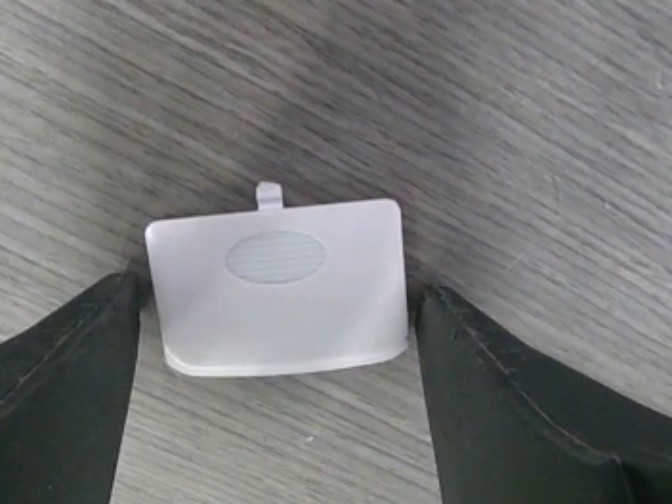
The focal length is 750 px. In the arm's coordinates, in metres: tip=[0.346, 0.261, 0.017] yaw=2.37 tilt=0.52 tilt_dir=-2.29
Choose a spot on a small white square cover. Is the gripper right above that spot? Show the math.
Small white square cover: pixel (268, 291)
Going straight down, the gripper lands at: (275, 294)
Offset right in the image: about -0.001 m
Offset up in the image: about 0.002 m
Image right, in the arm's axes = (cos(yaw), sin(yaw)) = (cos(2.37), sin(2.37)) = (-0.717, 0.697)
Image up, in the arm's axes = (-sin(yaw), cos(yaw)) = (-0.697, -0.717)
Move = offset right * image right + offset up * image up = -0.001 * (-0.717, 0.697) + 0.002 * (-0.697, -0.717) = (-0.001, -0.002) m
Target = tip + move = (0.346, 0.261) + (-0.001, -0.002) = (0.345, 0.259) m
Distance to move = sqrt((-0.001)^2 + (-0.002)^2) = 0.002 m
Lined up (within 0.02 m)? 0.002 < 0.02, so yes
